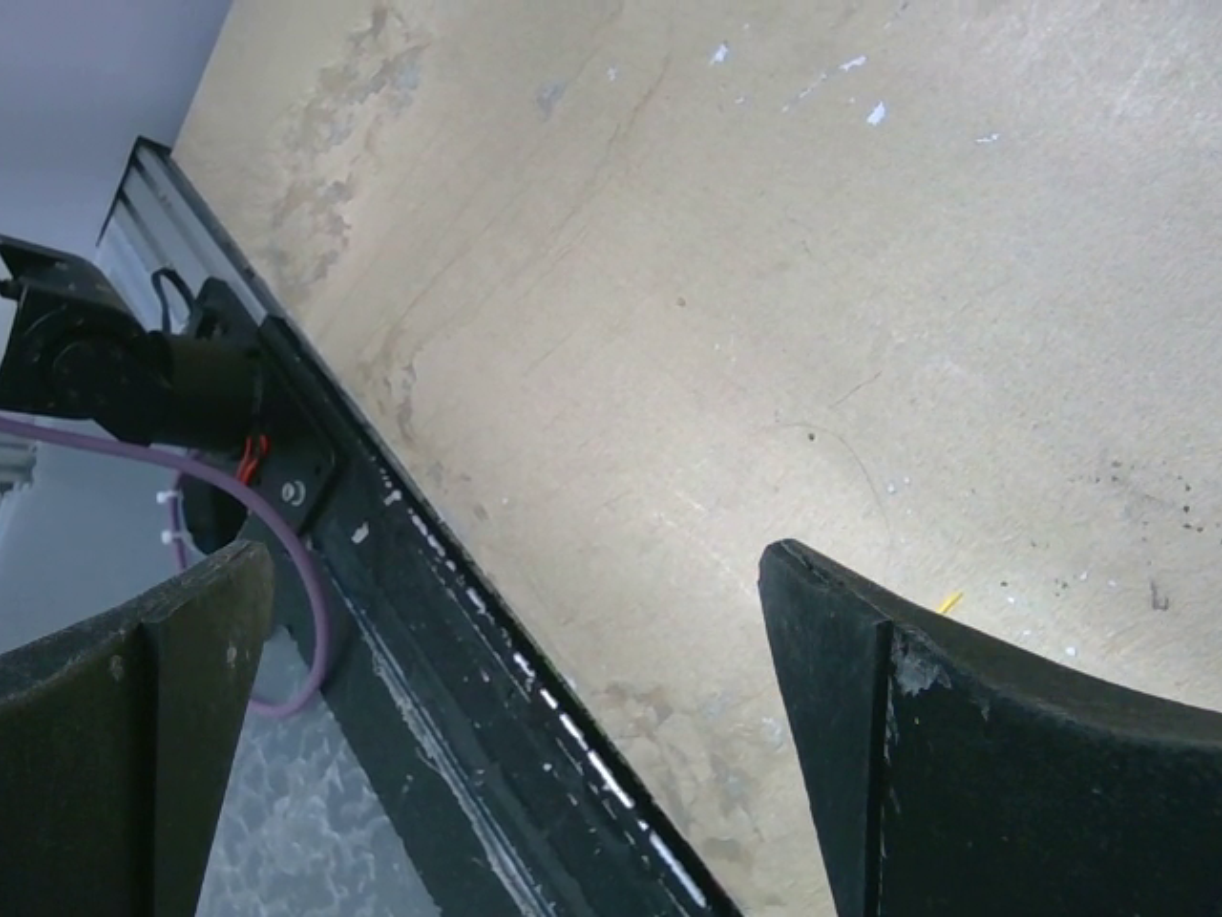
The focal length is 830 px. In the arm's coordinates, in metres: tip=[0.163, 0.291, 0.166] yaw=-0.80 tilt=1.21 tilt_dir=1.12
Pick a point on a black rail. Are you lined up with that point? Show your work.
Black rail: pixel (463, 595)
Spot straight below the gripper: (844, 583)
Offset right in the image ≈ -0.170 m
Offset up in the image ≈ -0.001 m
Image right, in the arm's axes = (cos(yaw), sin(yaw)) = (cos(-0.80), sin(-0.80)) = (0.697, -0.717)
Image up, in the arm's axes = (-sin(yaw), cos(yaw)) = (0.717, 0.697)
Move = offset right · image right + offset up · image up = -0.170 · (0.697, -0.717) + (-0.001) · (0.717, 0.697) = (-0.119, 0.121) m
Goal = tip + move = (0.163, 0.291) + (-0.119, 0.121) = (0.044, 0.412) m
Length of the move = √((-0.119)² + 0.121²) = 0.170 m
Lined up (within 0.02 m)? 0.170 ≥ 0.02, so no
